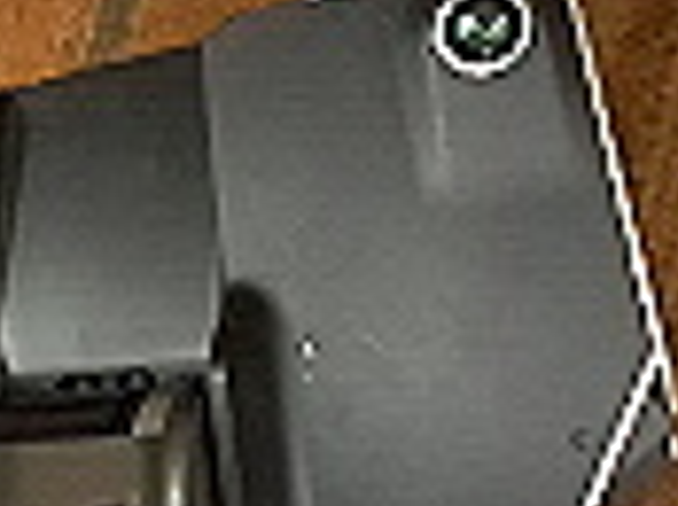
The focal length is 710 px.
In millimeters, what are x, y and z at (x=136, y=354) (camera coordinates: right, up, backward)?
(-135, -68, -457)

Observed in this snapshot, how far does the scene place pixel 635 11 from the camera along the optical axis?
26.11 inches

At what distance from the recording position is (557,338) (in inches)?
15.28

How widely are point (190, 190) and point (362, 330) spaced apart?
0.159 m

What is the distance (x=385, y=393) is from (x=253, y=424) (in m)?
0.075

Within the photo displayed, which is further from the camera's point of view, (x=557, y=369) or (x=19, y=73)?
(x=19, y=73)

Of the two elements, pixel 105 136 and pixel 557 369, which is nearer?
pixel 557 369

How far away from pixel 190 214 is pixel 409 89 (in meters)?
0.165

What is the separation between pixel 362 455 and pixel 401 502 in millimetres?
31

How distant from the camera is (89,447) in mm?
300

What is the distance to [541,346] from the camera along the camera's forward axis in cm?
38.9

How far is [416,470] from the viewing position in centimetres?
38.8

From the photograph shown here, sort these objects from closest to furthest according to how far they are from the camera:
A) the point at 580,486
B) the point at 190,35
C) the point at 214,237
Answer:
the point at 580,486, the point at 214,237, the point at 190,35

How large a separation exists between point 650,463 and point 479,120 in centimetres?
20.1

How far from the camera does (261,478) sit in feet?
1.274

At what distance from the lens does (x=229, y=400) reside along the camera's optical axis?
39.0cm

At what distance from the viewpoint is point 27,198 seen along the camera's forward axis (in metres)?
0.497

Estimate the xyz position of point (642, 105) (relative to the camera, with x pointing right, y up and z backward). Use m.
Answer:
(0.268, 0.133, -0.665)

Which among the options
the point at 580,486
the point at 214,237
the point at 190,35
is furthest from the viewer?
the point at 190,35

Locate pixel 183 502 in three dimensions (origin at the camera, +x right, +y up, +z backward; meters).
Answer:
(-0.074, -0.118, -0.329)

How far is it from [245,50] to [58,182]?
17.4 centimetres

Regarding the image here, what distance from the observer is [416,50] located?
421 mm

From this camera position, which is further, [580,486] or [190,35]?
[190,35]
